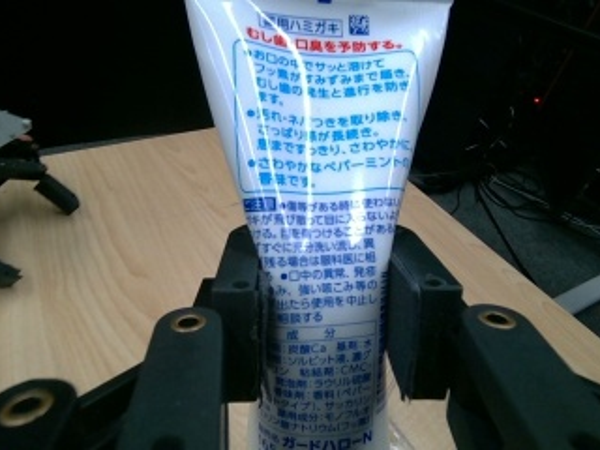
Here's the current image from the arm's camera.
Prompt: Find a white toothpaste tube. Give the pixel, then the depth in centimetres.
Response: <321, 188>, 8.3 cm

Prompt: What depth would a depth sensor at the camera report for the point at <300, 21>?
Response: 7.8 cm

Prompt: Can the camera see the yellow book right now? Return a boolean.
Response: false

